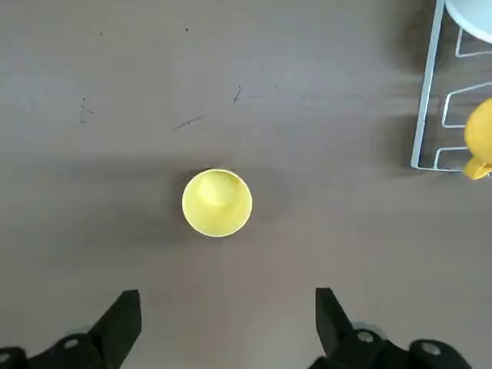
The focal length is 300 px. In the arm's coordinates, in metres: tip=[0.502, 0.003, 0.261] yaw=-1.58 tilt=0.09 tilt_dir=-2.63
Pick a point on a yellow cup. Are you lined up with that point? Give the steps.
Yellow cup: pixel (217, 202)
Going straight down, the gripper lands at: (232, 195)
Gap right in the image ~ -0.020 m
Gap up in the image ~ -0.010 m
Image right, in the arm's axes = (cos(yaw), sin(yaw)) = (cos(-1.58), sin(-1.58)) = (-0.009, -1.000)
Image up, in the arm's axes = (-sin(yaw), cos(yaw)) = (1.000, -0.009)
Move = gap right * image right + gap up * image up = -0.020 * (-0.009, -1.000) + (-0.010) * (1.000, -0.009) = (-0.010, 0.020) m
Target = tip + move = (0.502, 0.003) + (-0.010, 0.020) = (0.492, 0.023) m
Length of the move = sqrt((-0.010)**2 + 0.020**2) = 0.022 m
Lined up (within 0.02 m)? 0.022 >= 0.02, so no
